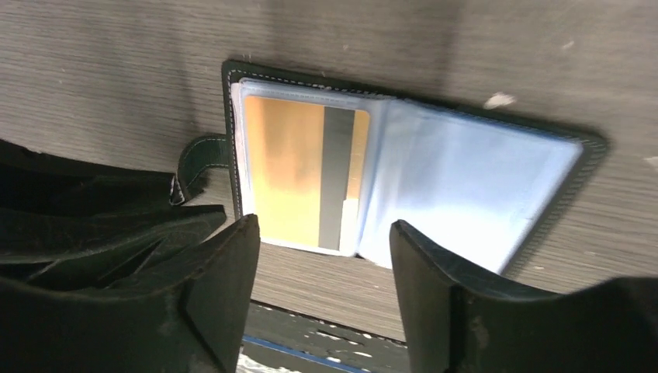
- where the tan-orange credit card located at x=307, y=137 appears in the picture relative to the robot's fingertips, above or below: above
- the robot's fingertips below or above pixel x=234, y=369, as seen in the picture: above
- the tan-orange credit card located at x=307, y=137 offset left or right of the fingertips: 0.7 cm left
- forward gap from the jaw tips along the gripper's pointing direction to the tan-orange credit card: 3.1 cm
